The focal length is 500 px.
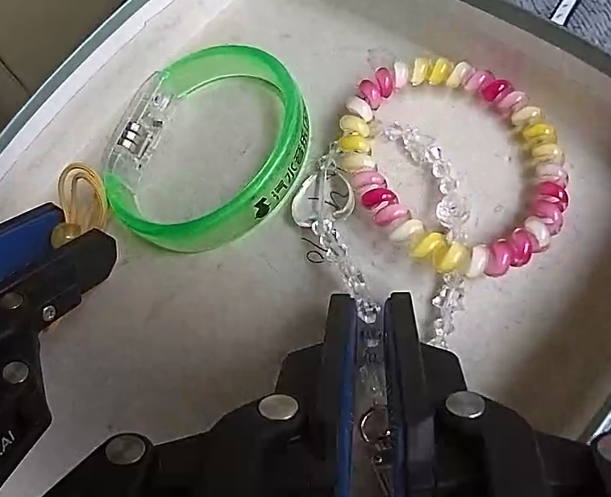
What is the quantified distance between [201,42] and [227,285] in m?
0.11

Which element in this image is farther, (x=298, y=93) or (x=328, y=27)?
(x=328, y=27)

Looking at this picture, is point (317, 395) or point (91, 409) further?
point (91, 409)

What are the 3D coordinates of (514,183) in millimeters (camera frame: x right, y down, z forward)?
(60, -18, 132)

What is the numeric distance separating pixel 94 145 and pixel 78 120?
0.043 ft

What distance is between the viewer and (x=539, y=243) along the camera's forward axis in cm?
11.9

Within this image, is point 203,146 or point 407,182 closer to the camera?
point 407,182

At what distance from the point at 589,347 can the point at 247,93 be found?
14.0cm

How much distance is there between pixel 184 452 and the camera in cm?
7.3

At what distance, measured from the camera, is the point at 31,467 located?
153 mm

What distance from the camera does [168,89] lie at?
0.18 meters

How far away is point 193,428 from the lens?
139 millimetres

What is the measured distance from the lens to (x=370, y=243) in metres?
0.14

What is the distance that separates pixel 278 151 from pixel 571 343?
3.89 inches

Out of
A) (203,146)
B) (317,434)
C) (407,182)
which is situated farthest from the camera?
(203,146)

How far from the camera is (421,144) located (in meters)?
0.14

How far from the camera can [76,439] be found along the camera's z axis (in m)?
0.15

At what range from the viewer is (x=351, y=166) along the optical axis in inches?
5.47

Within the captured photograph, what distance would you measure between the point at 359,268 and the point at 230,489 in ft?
0.28

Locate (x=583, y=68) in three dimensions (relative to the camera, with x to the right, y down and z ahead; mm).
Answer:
(75, -47, 112)

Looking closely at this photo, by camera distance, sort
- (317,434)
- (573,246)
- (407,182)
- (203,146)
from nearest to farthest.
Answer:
(317,434) < (573,246) < (407,182) < (203,146)

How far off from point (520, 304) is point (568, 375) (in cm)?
2.3

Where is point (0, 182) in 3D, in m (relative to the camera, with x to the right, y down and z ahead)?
(-0.131, -0.023, 0.181)
